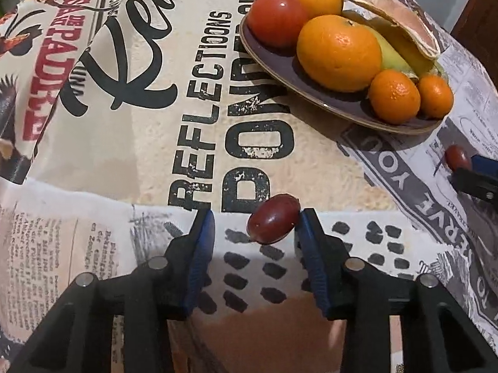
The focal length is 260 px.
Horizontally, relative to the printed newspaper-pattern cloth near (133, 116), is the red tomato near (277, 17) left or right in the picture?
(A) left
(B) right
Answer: B
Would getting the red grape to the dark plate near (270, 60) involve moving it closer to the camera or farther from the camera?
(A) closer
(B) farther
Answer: B
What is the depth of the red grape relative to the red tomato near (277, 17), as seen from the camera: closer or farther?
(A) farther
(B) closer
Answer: B
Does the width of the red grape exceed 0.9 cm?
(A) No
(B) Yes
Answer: B
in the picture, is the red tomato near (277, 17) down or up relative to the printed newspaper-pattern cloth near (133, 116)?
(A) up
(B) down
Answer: A
